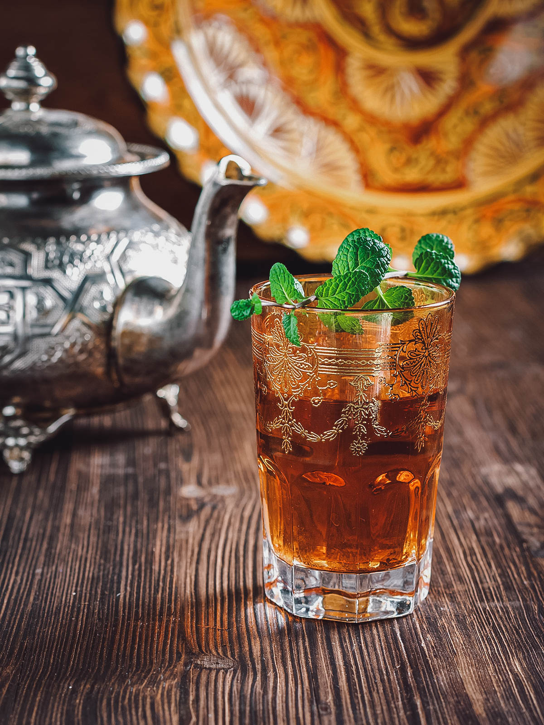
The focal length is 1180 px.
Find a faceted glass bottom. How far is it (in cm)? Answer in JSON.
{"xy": [345, 589], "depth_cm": 35.2}
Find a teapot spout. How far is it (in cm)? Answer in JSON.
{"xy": [190, 307], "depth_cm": 44.7}
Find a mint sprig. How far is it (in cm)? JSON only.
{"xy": [357, 282], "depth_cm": 33.2}
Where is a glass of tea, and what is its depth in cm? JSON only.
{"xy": [350, 452], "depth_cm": 33.9}
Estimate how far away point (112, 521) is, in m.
0.423
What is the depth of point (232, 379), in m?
0.577
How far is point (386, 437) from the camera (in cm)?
33.9
